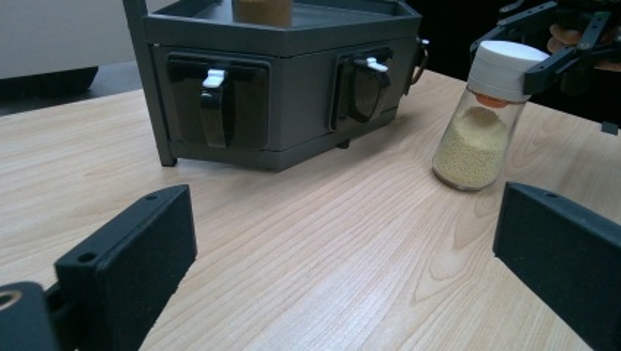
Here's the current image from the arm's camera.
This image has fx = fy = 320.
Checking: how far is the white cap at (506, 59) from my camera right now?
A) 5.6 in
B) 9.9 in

B)

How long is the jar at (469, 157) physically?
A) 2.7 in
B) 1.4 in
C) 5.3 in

C)

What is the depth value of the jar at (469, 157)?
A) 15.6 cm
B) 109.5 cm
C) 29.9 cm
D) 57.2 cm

C)

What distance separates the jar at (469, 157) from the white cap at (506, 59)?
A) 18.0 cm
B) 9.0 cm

B)

